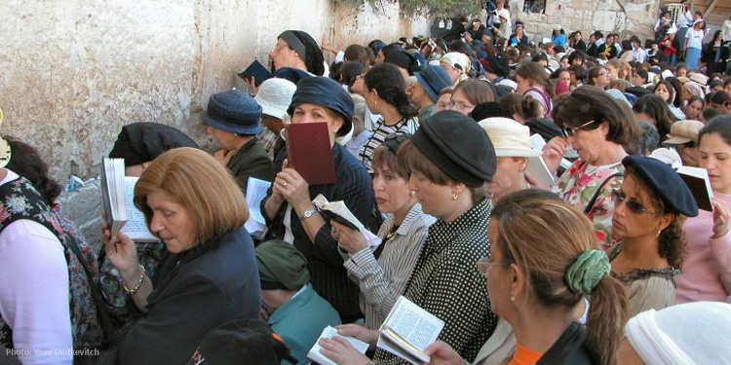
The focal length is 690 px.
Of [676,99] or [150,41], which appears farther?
[676,99]

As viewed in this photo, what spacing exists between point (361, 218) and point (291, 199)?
38cm

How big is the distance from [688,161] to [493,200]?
102 inches

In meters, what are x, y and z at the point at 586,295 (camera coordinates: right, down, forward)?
(0.63, 0.32, 1.97)

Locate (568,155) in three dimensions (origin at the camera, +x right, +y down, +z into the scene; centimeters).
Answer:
(162, -22, 549)

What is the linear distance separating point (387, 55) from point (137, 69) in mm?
3946

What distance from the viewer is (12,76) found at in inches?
143

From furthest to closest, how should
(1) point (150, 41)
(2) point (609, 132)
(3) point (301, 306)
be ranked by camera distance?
(1) point (150, 41) → (2) point (609, 132) → (3) point (301, 306)

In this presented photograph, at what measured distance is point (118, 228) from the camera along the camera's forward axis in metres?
2.73

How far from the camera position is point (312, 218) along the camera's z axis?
3486 mm

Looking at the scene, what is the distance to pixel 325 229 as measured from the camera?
11.3ft

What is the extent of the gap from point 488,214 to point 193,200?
113cm

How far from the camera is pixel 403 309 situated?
2.33 m

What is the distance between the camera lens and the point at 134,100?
4.80 meters

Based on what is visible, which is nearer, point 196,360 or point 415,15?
point 196,360

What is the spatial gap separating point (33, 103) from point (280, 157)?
141 centimetres

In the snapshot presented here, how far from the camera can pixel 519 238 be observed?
6.59 feet

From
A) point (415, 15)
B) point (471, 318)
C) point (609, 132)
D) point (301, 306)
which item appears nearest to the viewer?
point (471, 318)

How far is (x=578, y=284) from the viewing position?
6.26 ft

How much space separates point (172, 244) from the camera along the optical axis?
8.17 feet

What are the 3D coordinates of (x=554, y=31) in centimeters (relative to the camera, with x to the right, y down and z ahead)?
(574, -459, 2097)

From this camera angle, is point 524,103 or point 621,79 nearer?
point 524,103

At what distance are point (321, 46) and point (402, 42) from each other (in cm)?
412
